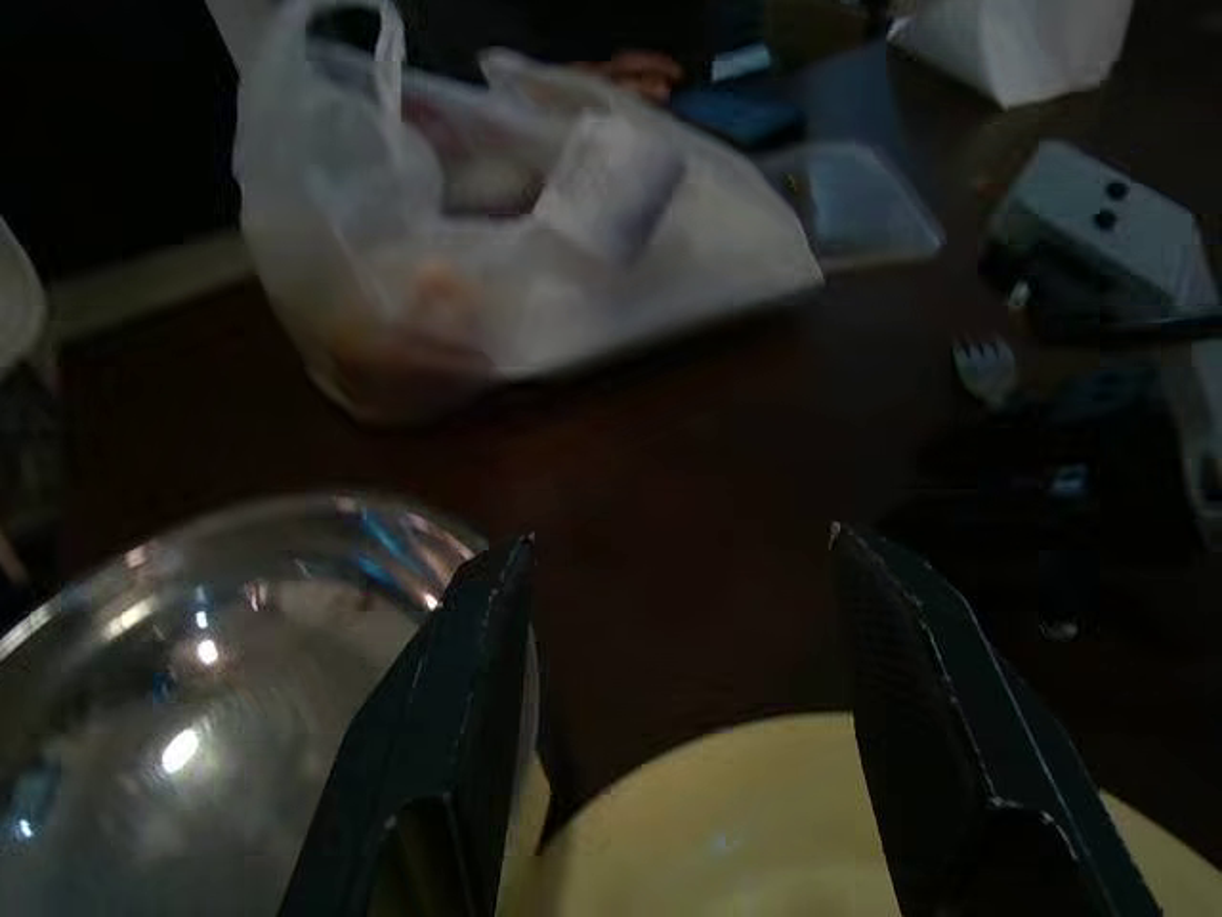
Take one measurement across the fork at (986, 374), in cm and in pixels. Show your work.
Real size ≈ 2.5 cm
Edges: (958, 378), (1017, 371)
Apparent size = √((1017 − 958)² + (378 − 371)²) = 59 px
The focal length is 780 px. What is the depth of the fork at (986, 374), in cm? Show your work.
Distance = focal length × real size ÷ apparent size = 780 × 2.5 ÷ 59 = 33.1 cm
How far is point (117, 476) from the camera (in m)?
0.411
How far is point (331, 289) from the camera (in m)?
0.355
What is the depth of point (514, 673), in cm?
9.3
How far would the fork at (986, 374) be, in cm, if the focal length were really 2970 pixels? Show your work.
Distance = focal length × real size ÷ apparent size = 2970 × 2.5 ÷ 59 = 125.8 cm
